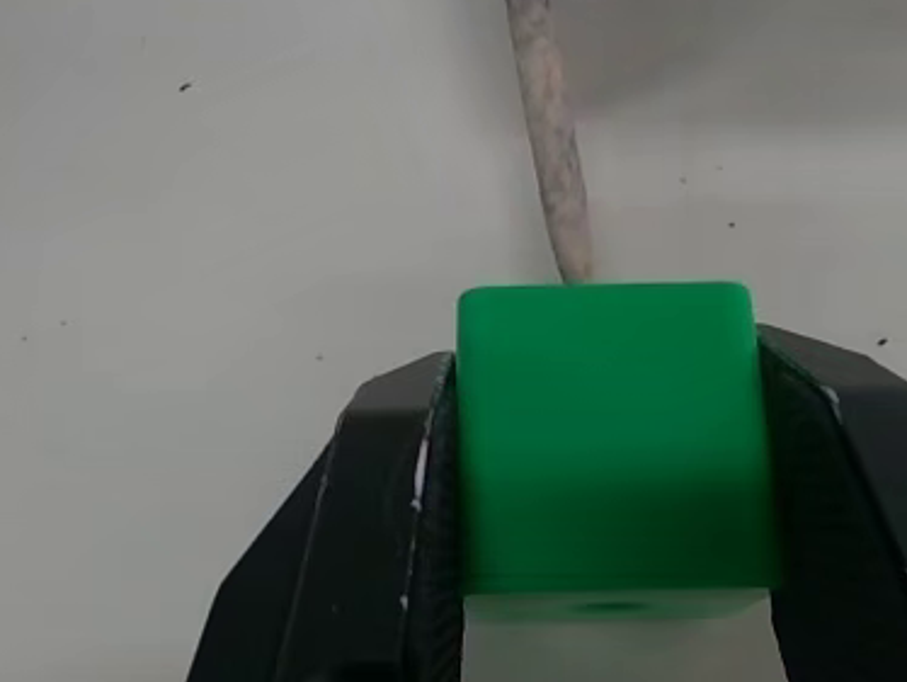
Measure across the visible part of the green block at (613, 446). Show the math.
Physical span ≈ 2.6 cm
Edges: (462, 454), (767, 439)
Span in the image = √((767 - 462)² + (454 - 439)²) = 305 px
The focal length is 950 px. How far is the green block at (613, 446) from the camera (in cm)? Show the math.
Distance from the camera = focal length · physical span / span in the image = 950 · 2.6 / 305 = 8.1 cm
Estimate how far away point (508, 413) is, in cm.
8.3
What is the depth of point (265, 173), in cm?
12.2
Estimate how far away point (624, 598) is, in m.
0.08
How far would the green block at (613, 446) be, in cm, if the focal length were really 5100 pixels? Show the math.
Distance from the camera = focal length · physical span / span in the image = 5100 · 2.6 / 305 = 43.5 cm
